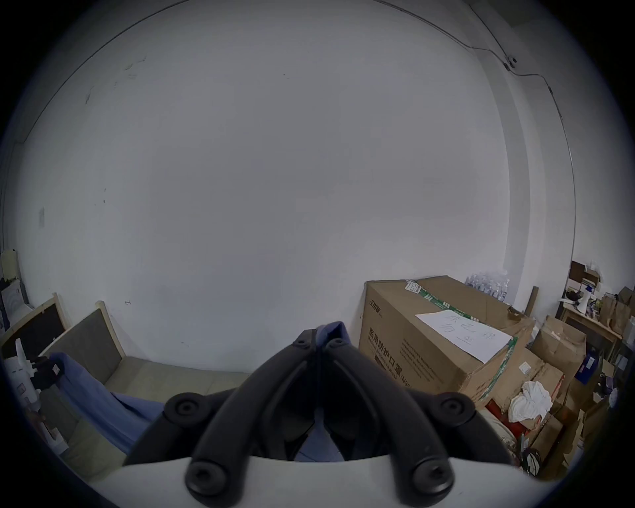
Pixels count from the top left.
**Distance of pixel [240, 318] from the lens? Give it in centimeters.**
around 76.9 cm

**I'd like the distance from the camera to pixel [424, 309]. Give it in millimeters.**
around 584 mm

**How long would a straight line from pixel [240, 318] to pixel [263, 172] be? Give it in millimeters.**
around 630 mm

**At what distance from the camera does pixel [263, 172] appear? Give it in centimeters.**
around 65.8 cm

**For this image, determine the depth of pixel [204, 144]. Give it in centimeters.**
around 58.5 cm

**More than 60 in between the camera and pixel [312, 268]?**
no

